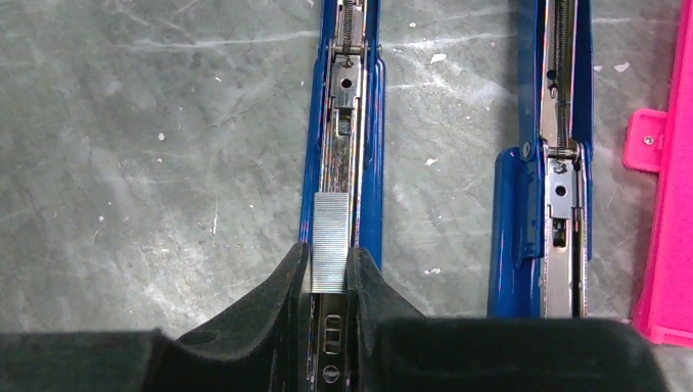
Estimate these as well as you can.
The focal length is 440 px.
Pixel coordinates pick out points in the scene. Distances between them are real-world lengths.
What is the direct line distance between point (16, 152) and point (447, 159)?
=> around 19.5 cm
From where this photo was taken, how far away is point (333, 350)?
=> around 15.8 cm
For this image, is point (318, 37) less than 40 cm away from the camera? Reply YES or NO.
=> YES
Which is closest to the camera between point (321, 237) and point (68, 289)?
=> point (321, 237)
